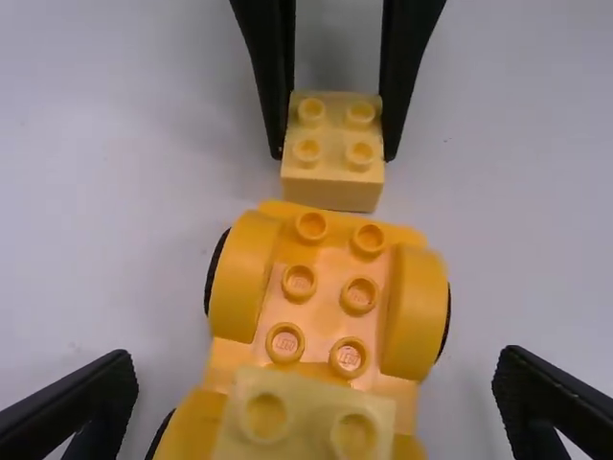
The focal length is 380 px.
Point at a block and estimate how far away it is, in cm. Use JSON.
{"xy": [332, 163], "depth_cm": 11.4}
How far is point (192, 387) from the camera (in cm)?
10.6
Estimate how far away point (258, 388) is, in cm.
7.3
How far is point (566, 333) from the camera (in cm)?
12.0
